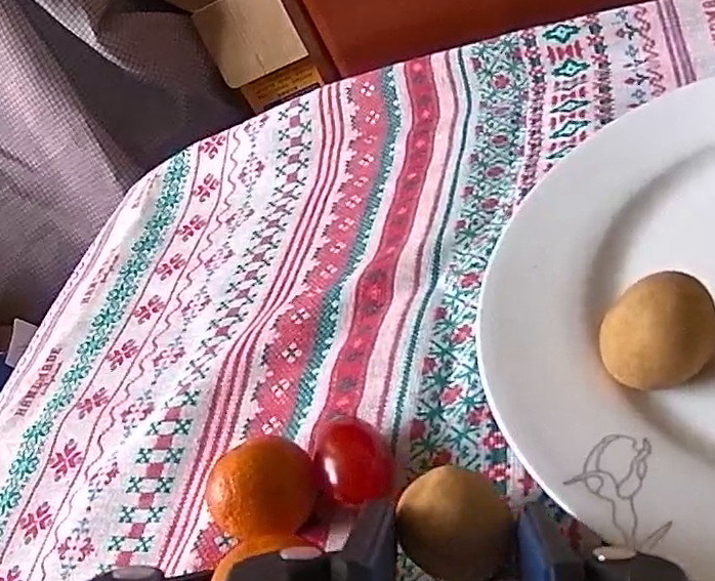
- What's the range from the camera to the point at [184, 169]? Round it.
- It's roughly 42 cm from the lens.
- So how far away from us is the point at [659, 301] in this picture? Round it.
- The camera is 17 cm from the point at [659, 301].
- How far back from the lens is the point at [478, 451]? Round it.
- The point at [478, 451] sits about 19 cm away.
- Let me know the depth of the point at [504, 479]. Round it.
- Looks like 19 cm.
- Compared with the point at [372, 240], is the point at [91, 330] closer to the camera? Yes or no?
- No.
